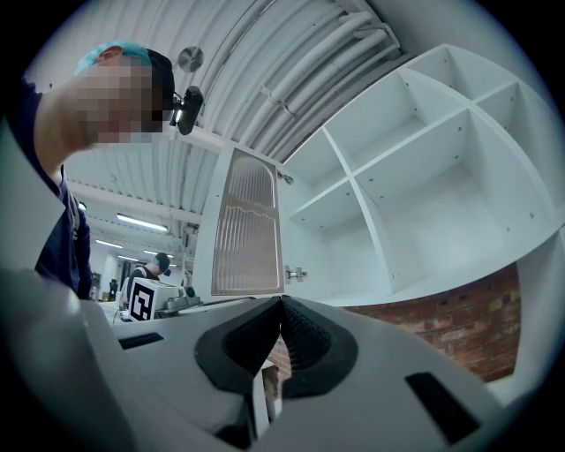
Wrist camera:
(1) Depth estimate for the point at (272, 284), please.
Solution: 37.6cm
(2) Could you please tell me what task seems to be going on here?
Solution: Possibly handling or assembling a cabinet
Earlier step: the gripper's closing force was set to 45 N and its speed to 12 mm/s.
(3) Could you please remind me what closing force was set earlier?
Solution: 45 N
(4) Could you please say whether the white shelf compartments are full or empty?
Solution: The shelf compartments that can be seen look empty.
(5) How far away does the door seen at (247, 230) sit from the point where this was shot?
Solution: 39.8cm
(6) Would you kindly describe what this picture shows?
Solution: A fisheye view past a dark-tipped gripper shows a white shelving unit with a ribbed panel door, a person with a blurred face on the left, and a white ceiling with pipes above.
